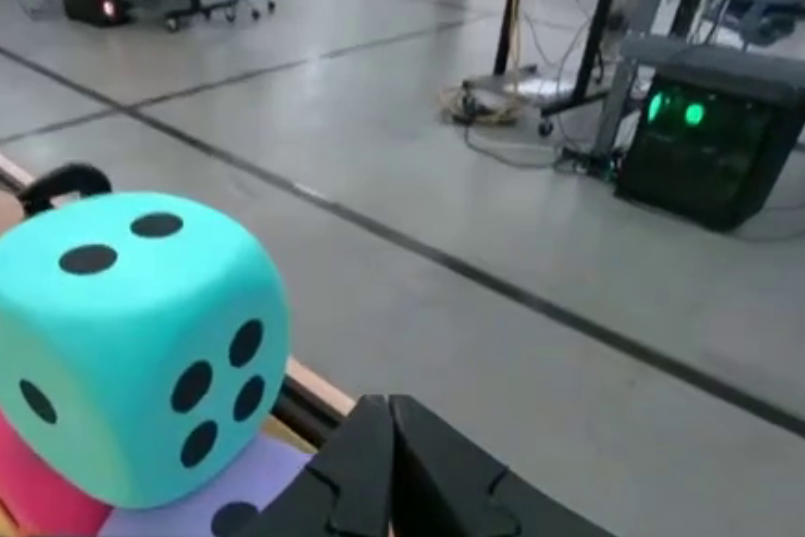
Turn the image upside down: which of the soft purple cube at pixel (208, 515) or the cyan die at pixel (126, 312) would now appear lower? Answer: the cyan die
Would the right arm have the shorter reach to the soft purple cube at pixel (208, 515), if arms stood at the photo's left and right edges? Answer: no
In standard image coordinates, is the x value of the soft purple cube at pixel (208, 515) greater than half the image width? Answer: no
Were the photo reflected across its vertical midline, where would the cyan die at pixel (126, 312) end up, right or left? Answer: right
